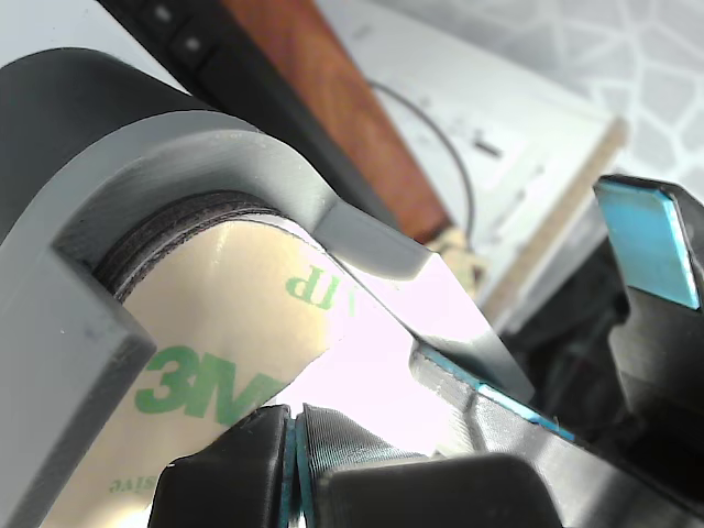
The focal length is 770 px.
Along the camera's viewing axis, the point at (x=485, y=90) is 1904 mm out.
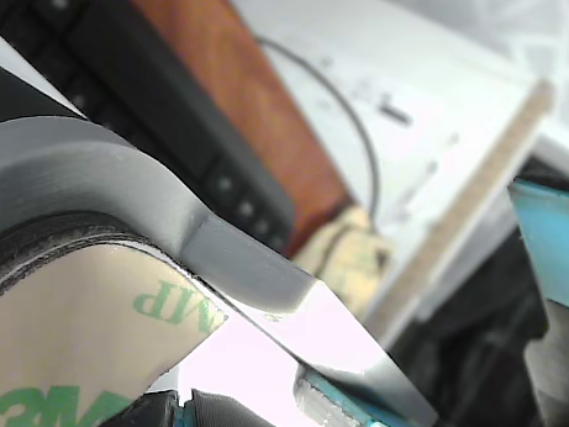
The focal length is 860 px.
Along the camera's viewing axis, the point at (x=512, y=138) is 1813 mm out.
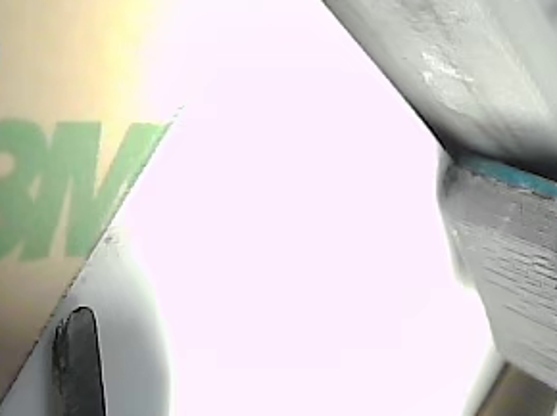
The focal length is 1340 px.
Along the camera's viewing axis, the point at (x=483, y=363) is 186 mm out.
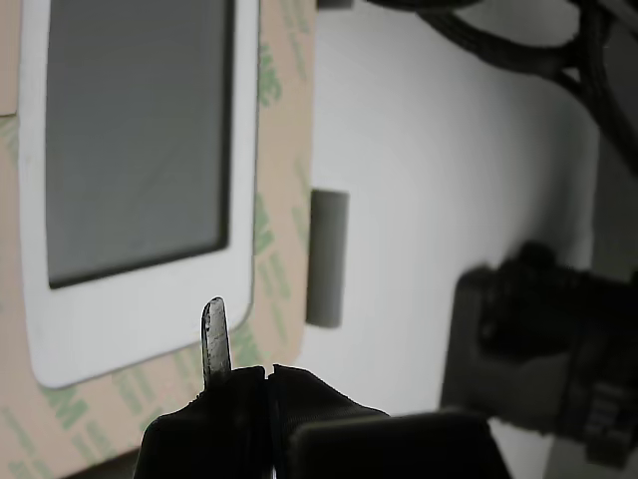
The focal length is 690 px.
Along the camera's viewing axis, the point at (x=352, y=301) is 355 mm out.
